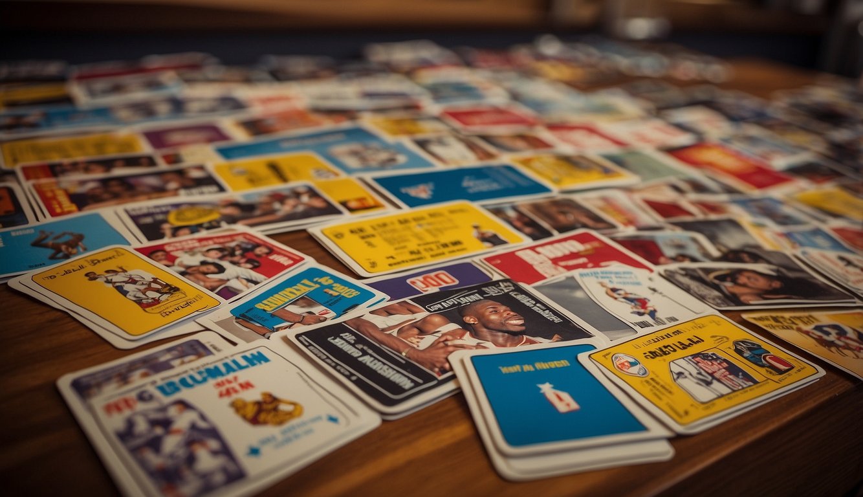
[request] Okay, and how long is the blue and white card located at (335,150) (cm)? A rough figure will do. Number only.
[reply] 12
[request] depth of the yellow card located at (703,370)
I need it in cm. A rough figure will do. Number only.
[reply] 32
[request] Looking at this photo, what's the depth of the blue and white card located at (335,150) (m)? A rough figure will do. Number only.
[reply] 0.50
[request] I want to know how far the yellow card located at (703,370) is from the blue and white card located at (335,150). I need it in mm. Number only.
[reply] 258
